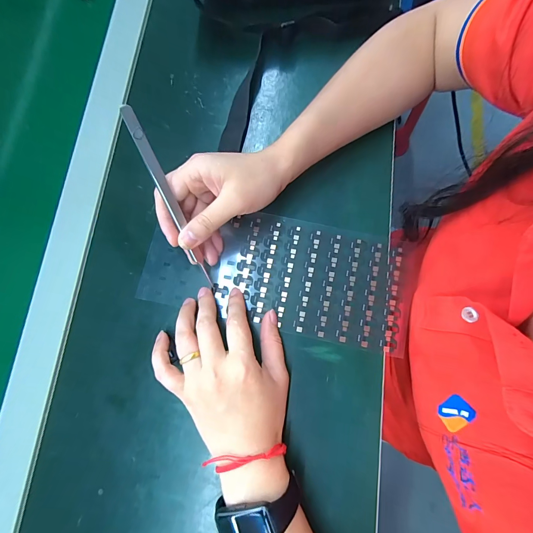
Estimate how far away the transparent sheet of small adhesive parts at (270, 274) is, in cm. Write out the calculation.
Edge pixels: (151, 246), (410, 302)
Physical size across the line of sight ≈ 26.2 cm
Apparent size = √((410 - 151)² + (302 - 246)²) = 265 px
Focal length ≈ 300 px
Distance from the camera = focal length · physical size / apparent size = 300 · 26.2 / 265 = 29.7 cm
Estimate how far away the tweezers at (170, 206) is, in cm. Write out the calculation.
Edge pixels: (123, 104), (212, 288)
Physical size across the line of sight ≈ 17.0 cm
Apparent size = √((212 - 123)² + (288 - 104)²) = 204 px
Distance from the camera = focal length · physical size / apparent size = 300 · 17.0 / 204 = 25.0 cm
